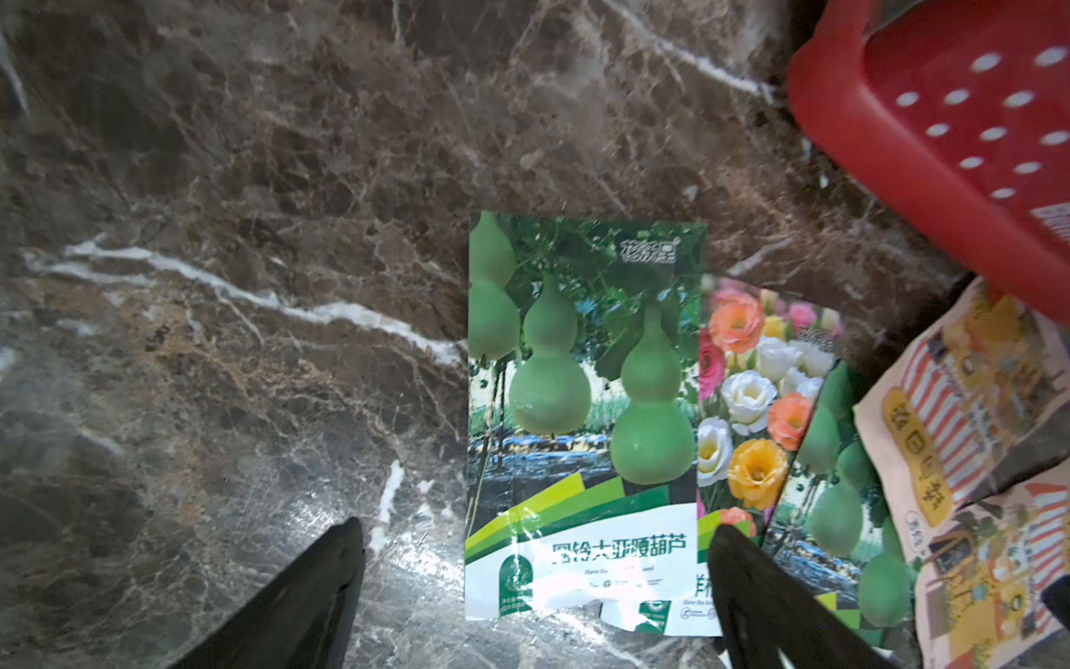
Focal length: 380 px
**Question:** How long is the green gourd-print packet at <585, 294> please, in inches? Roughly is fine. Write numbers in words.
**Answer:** Seven inches.

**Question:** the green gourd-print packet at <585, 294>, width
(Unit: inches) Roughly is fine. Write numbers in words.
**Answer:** Four inches.

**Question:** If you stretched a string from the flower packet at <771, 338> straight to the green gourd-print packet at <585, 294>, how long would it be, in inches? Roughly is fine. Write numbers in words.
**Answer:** Four inches.

